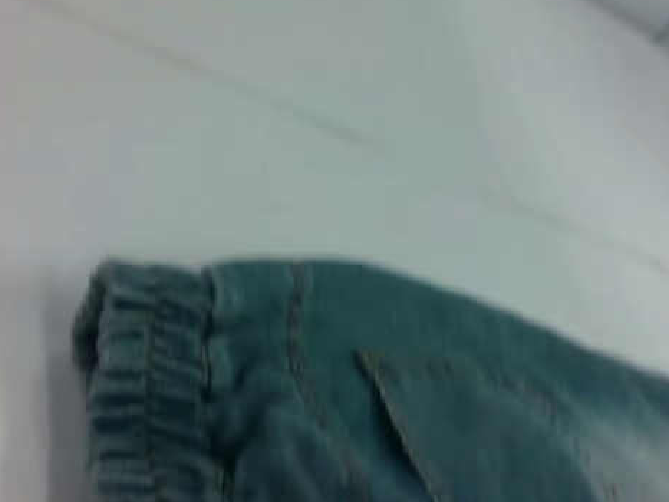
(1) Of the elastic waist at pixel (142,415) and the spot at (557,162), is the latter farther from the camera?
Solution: yes
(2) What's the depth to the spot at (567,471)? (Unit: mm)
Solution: approximately 389 mm
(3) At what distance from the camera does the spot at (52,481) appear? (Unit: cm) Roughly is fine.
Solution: approximately 25 cm
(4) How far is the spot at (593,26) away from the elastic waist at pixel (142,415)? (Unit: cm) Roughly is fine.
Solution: approximately 100 cm
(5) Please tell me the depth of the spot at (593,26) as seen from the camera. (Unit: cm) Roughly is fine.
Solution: approximately 113 cm
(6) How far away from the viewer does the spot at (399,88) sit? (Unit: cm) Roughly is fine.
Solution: approximately 61 cm
